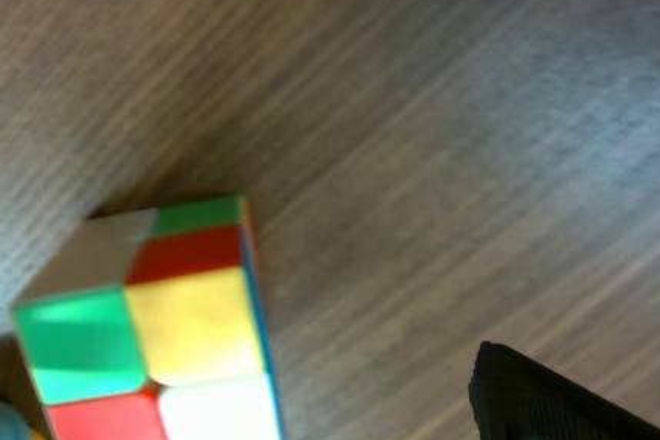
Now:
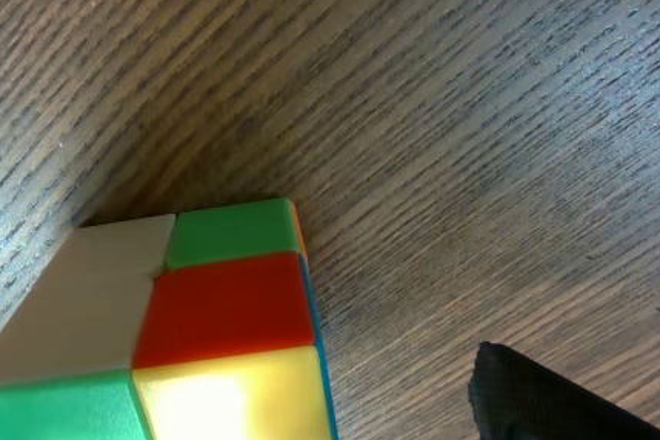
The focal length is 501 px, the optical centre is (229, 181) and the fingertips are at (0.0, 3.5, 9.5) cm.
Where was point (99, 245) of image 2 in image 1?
[101, 228]
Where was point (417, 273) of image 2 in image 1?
[344, 255]
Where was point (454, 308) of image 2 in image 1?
[374, 284]
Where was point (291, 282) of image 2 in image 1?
[233, 237]
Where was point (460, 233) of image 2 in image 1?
[373, 221]
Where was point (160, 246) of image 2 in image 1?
[147, 226]
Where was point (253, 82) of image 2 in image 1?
[213, 110]
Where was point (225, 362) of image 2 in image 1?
[185, 279]
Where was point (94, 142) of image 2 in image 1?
[97, 155]
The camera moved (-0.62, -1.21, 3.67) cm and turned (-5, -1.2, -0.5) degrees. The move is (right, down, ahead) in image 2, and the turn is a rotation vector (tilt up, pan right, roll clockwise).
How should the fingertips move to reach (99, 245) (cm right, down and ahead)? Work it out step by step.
Match in image 1: (101, 228)
Lens distortion: small
Corrected for the turn = (101, 228) rotated by (5, 1.2, 0.5) degrees = (112, 183)
Shift in y = 183 - 245 = -62 px
Pixels from centre = 183 - 181 = 2 px
Depth = (focal length * move down - pixels from centre * move ahead) / shift = (501 * (-1.21) - 2 * 3.67) / (-62) = (-606.21 - 7.34) / (-62) = -613.55 / (-62) = 9.9 cm
Right of the camera = (x - centre x) * depth / focal length = (99 - 229) * 9.9 / 501 = -2.6 cm
Down from the camera = (y - centre y) * depth / focal length = (245 - 181) * 9.9 / 501 = 1.3 cm
From the fingertips = (right, down, depth) - fingertips = (-2.6, 1.3, 9.9) - (0.0, 3.5, 9.5) = (-2.6, -2.2, 0.4) cm
Between the fingers? no
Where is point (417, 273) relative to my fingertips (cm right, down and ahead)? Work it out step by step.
Match in image 1: (344, 255)
Lens distortion: small
Corrected for the turn = (344, 255) rotated by (5, 1.2, 0.5) degrees = (354, 212)
Shift in x = 354 - 417 = -63 px
Pixels from centre = 354 - 229 = 125 px
Depth = (focal length * move right - pixels from centre * move ahead) / shift = (501 * (-0.62) - 125 * 3.67) / (-63) = (-310.62 - 458.75) / (-63) = -769.37 / (-63) = 12.2 cm
Right of the camera = (x - centre x) * depth / focal length = (417 - 229) * 12.2 / 501 = 4.6 cm
Down from the camera = (y - centre y) * depth / focal length = (273 - 181) * 12.2 / 501 = 2.2 cm
From the fingertips = (right, down, depth) - fingertips = (4.6, 2.2, 12.2) - (0.0, 3.5, 9.5) = (4.6, -1.3, 2.7) cm
Between the fingers? no
